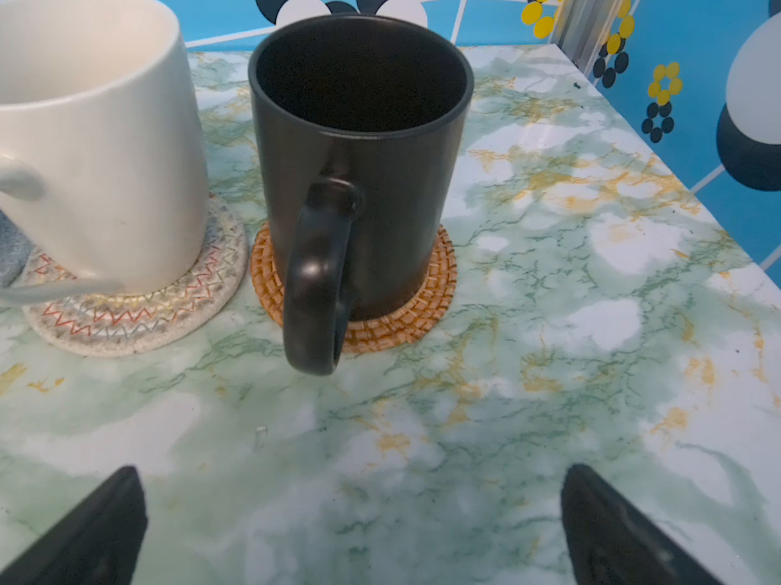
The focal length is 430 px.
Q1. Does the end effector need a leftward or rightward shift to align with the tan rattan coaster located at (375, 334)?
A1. right

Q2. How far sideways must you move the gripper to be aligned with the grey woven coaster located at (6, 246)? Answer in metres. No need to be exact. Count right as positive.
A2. -0.17

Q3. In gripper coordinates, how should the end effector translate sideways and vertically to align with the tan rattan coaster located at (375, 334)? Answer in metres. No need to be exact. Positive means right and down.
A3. (0.01, 0.04)

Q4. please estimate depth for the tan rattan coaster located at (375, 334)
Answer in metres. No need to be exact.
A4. 0.20

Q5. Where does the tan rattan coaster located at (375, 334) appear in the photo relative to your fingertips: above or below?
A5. above

